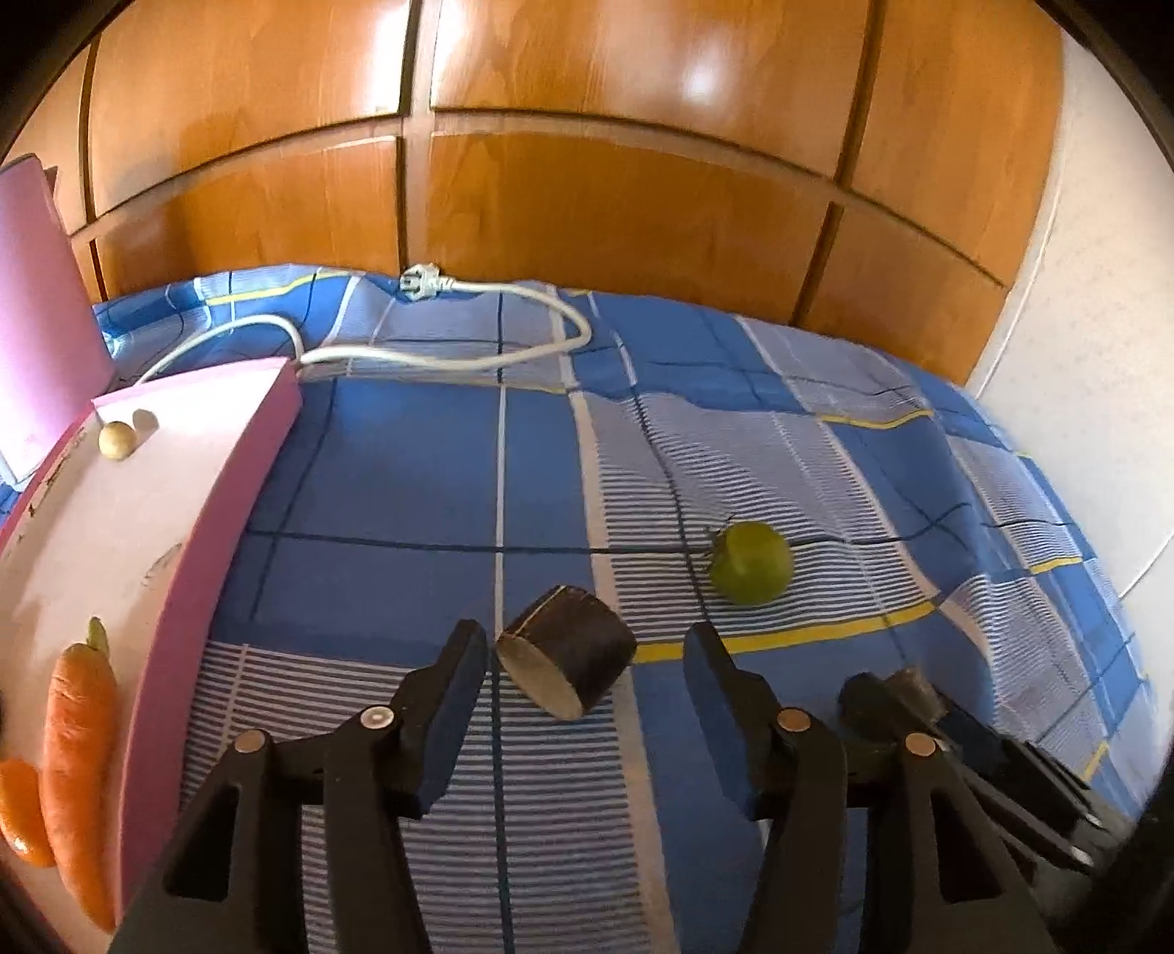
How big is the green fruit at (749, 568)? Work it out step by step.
Physical size ≈ 3.3 cm
Edges: (749, 520), (749, 607)
Size in the image = 607 − 520 = 87 px
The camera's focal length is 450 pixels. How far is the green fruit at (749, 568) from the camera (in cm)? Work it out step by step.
Depth = focal length × physical size ÷ size in the image = 450 × 3.3 ÷ 87 = 17.1 cm
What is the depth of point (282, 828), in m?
0.049
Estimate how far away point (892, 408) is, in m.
0.308
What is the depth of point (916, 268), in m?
0.357
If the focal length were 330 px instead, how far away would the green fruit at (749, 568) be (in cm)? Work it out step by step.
Depth = focal length × physical size ÷ size in the image = 330 × 3.3 ÷ 87 = 12.5 cm
